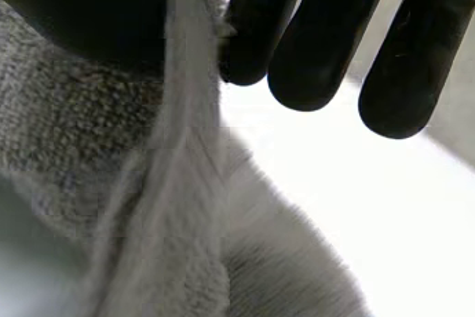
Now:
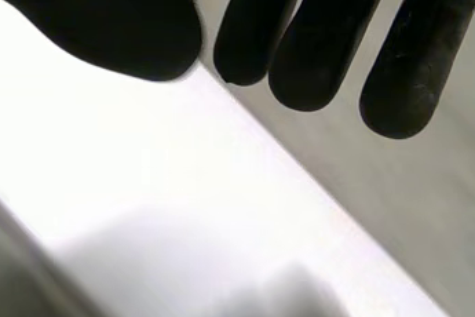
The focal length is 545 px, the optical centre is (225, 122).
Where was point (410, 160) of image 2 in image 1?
out of view
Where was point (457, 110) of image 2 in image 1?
out of view
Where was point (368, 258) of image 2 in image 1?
out of view
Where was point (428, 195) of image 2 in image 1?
out of view
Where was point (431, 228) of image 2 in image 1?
out of view
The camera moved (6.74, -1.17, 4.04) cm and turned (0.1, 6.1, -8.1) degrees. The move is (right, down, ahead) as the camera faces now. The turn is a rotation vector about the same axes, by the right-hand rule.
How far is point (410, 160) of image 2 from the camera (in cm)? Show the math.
Match in image 1: out of view, so can't triangulate
Estimated depth: about 57.9 cm
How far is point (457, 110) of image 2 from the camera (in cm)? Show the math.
Match in image 1: out of view, so can't triangulate
Estimated depth: about 55.2 cm
